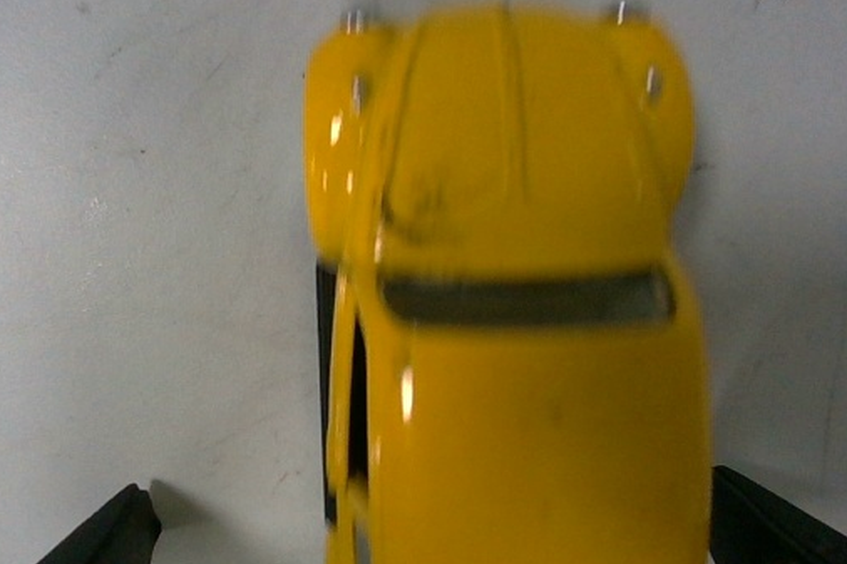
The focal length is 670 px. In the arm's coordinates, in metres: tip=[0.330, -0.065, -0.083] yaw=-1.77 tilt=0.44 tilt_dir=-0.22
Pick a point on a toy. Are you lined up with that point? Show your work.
Toy: pixel (516, 372)
Spot straight below the gripper: (392, 495)
Error right in the picture: about 0.008 m
Error up in the picture: about 0.023 m
Picture right, in the arm's axes = (cos(yaw), sin(yaw)) = (cos(-1.77), sin(-1.77)) = (-0.198, -0.980)
Picture up, in the arm's axes = (-sin(yaw), cos(yaw)) = (0.980, -0.198)
Move = error right * picture right + error up * picture up = 0.008 * (-0.198, -0.980) + 0.023 * (0.980, -0.198) = (0.021, -0.012) m
New position = tip + move = (0.330, -0.065) + (0.021, -0.012) = (0.351, -0.077) m
Length of the move = sqrt(0.021^2 + (-0.012)^2) = 0.024 m
Lined up (within 0.02 m)? 0.024 >= 0.02, so no
